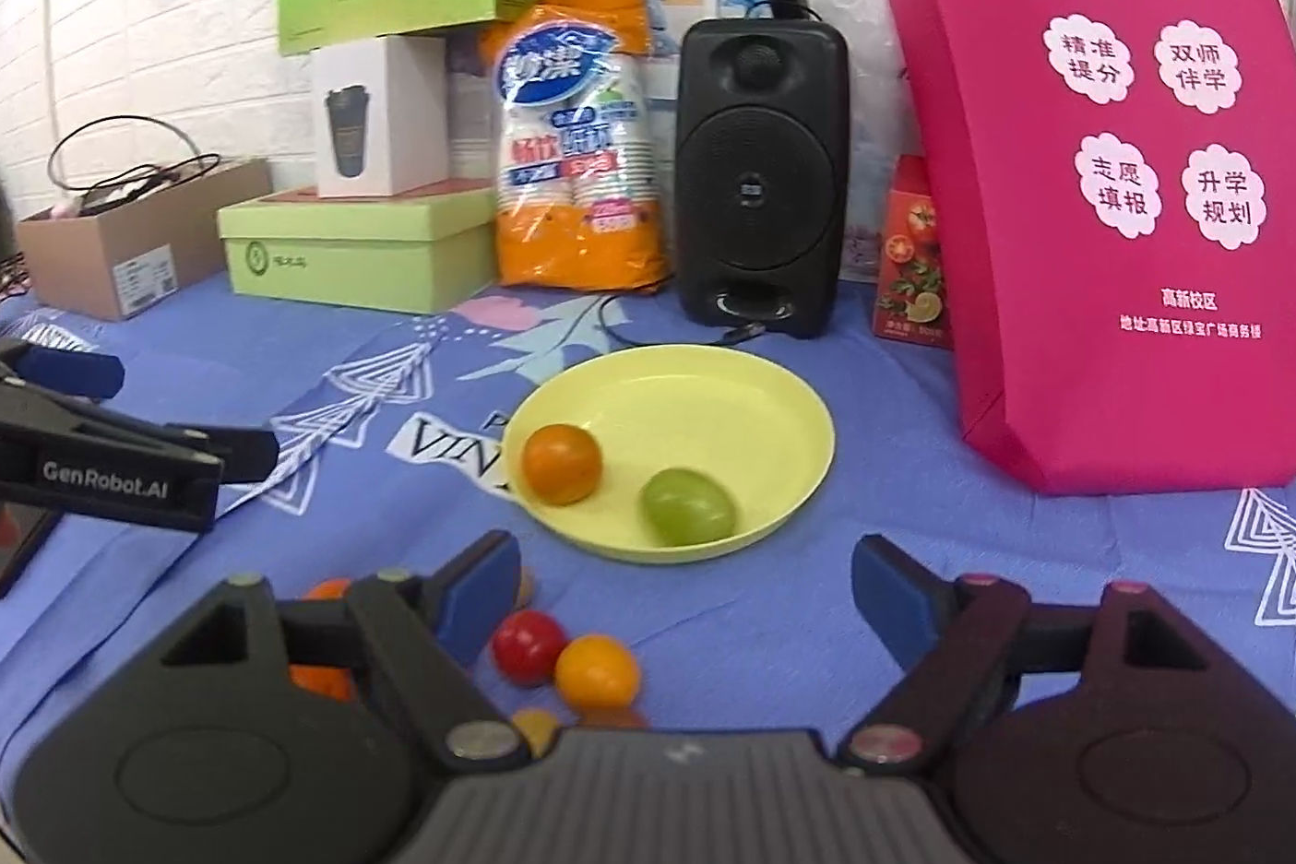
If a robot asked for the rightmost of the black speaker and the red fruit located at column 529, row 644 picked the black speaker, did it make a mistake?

no

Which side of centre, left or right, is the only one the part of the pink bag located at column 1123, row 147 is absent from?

left

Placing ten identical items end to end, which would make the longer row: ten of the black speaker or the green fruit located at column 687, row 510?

the black speaker

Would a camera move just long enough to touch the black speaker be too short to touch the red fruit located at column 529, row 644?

no

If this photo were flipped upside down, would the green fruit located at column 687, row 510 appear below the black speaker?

no

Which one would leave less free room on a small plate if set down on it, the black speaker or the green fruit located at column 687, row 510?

the black speaker

